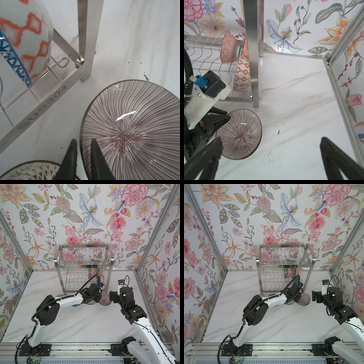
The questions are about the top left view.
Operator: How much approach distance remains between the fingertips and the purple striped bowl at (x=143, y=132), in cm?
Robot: Looks like 2.9 cm.
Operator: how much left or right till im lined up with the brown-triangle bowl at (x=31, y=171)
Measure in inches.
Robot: From here, 2.1 in left.
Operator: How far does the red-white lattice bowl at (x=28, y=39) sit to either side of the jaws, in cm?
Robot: It comes to 4.4 cm left.
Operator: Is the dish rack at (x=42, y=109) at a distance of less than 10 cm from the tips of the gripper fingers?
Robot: yes
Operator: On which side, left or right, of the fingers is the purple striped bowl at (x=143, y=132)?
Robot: My answer: right.
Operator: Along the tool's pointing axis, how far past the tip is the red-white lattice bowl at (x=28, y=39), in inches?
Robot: 1.1 in.
